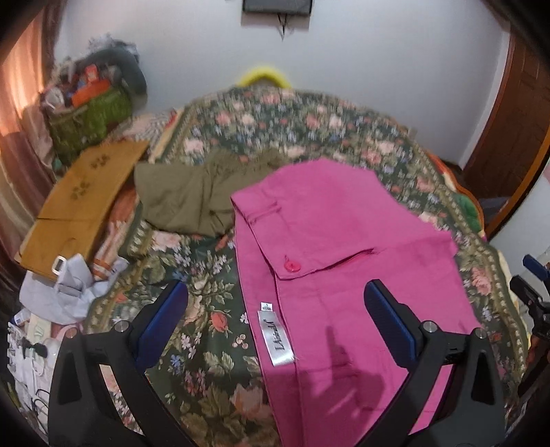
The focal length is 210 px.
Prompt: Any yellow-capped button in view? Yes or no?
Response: no

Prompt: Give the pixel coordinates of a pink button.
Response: (292,265)

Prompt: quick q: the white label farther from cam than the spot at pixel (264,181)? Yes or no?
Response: no

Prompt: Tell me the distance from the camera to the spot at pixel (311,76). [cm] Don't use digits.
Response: one hundred fifteen centimetres

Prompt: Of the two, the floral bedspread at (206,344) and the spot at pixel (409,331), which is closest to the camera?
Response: the spot at pixel (409,331)

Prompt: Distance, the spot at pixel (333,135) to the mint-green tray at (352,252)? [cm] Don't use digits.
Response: can't see any mint-green tray

